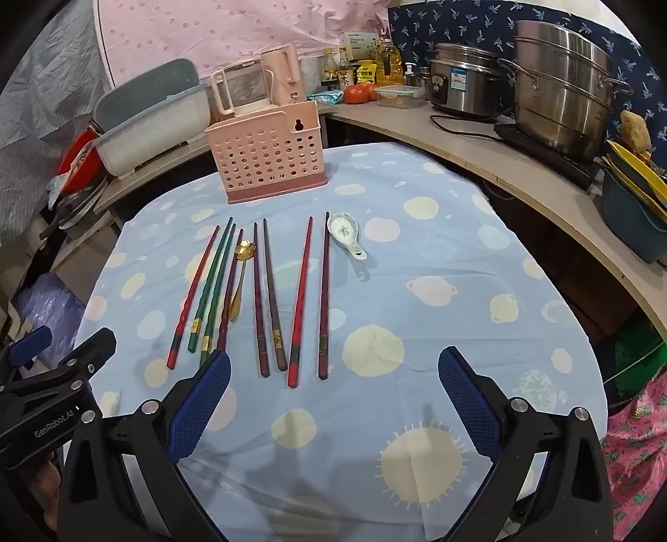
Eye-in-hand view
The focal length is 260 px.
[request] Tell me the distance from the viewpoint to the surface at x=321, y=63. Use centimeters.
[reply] roughly 86.6 cm
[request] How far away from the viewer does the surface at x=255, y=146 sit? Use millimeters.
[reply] roughly 353 mm
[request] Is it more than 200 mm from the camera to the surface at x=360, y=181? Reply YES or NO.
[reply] YES
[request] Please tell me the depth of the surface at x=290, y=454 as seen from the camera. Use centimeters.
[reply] roughly 16.0 cm
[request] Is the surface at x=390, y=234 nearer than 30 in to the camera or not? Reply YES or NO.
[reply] YES
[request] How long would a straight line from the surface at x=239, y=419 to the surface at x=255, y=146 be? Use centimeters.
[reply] roughly 37.1 cm
